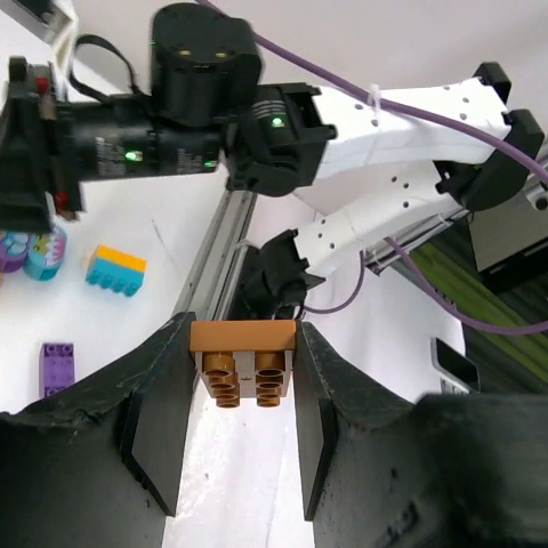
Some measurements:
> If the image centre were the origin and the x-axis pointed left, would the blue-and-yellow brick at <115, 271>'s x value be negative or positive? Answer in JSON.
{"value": "positive"}
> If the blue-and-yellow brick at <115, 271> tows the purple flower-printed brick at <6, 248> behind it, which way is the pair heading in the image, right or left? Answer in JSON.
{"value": "right"}
